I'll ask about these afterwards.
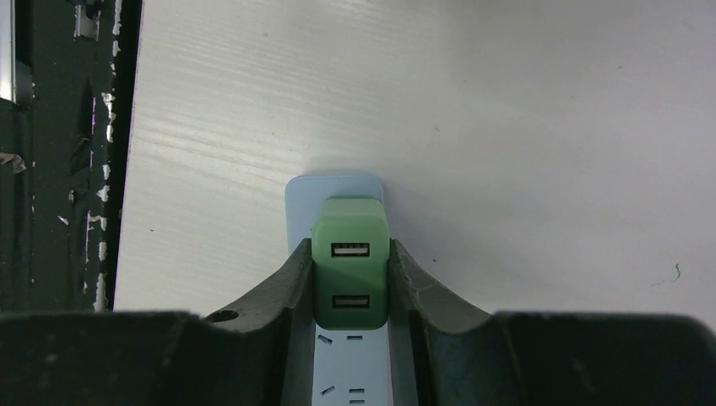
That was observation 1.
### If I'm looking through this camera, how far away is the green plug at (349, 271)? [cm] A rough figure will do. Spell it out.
Twelve centimetres

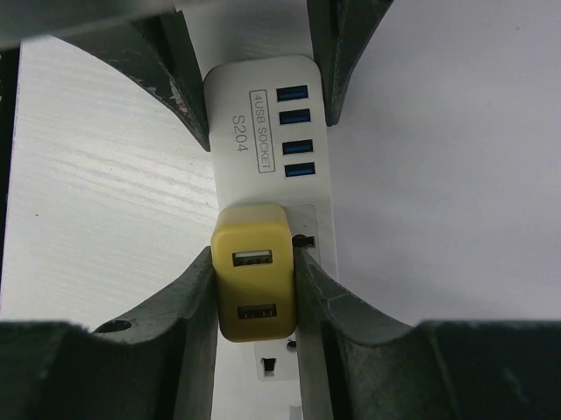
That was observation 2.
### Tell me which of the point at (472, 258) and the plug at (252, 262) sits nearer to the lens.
The plug at (252, 262)

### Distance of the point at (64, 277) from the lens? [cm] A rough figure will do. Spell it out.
Twenty centimetres

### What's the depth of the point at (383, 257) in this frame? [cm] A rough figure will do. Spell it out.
Twenty centimetres

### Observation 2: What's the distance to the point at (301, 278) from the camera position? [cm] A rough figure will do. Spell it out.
Eleven centimetres

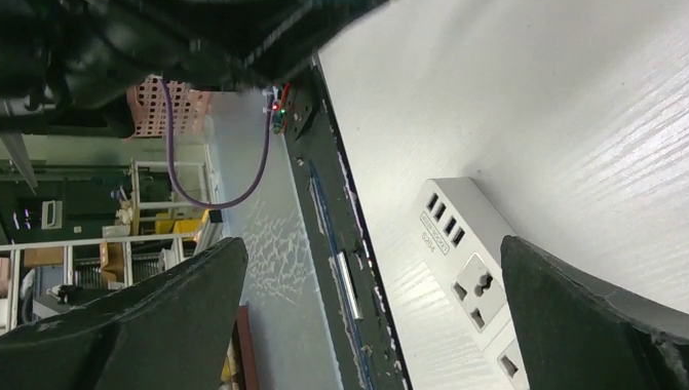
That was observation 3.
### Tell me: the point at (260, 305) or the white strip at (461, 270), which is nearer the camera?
The white strip at (461, 270)

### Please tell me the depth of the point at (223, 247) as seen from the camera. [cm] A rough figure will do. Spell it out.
Thirteen centimetres

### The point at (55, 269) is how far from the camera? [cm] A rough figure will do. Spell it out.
Three hundred sixty-six centimetres

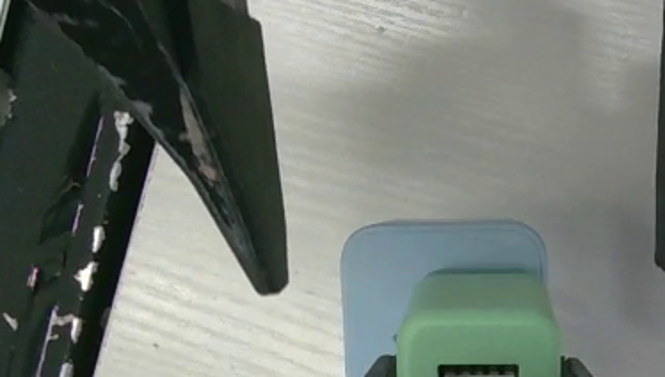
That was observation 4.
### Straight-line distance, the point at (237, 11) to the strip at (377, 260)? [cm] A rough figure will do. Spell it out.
Six centimetres

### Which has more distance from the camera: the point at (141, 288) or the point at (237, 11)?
The point at (141, 288)

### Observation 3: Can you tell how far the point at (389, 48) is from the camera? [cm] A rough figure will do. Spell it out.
Thirty-seven centimetres

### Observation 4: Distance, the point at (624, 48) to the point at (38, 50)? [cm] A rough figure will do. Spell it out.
Eighteen centimetres

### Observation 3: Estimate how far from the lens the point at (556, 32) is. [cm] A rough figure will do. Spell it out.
Twenty-three centimetres

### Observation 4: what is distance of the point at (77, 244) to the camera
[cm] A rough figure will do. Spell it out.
Twenty-six centimetres

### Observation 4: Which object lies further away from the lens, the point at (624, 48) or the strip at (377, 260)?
The point at (624, 48)

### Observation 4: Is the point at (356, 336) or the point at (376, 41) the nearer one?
The point at (356, 336)

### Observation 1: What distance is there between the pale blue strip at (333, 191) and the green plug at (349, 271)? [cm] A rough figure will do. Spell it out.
Five centimetres

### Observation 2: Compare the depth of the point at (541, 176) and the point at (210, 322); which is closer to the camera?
The point at (210, 322)

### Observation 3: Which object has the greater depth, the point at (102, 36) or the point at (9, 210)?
The point at (9, 210)

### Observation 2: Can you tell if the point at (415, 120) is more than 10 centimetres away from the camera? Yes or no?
Yes

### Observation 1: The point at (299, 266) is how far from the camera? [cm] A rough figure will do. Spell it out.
Eleven centimetres

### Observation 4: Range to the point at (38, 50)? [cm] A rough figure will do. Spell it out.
Twenty-seven centimetres

